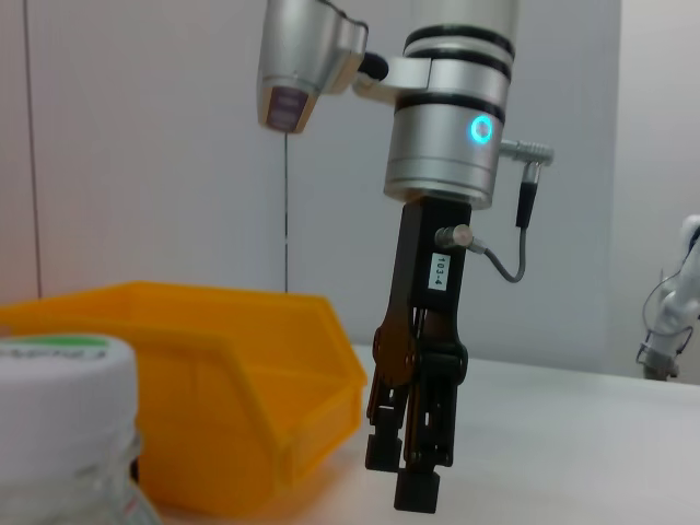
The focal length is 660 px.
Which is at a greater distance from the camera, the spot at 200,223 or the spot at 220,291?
The spot at 200,223

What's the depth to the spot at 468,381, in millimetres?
Around 707 mm

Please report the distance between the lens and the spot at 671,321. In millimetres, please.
Around 1808 mm

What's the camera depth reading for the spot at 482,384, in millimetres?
Around 694 mm

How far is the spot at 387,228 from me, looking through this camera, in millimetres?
Around 842 mm

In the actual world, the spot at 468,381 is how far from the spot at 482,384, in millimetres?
Around 18 mm

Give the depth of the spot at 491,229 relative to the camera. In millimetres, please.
Around 798 mm

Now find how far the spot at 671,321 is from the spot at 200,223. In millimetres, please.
Around 1515 mm

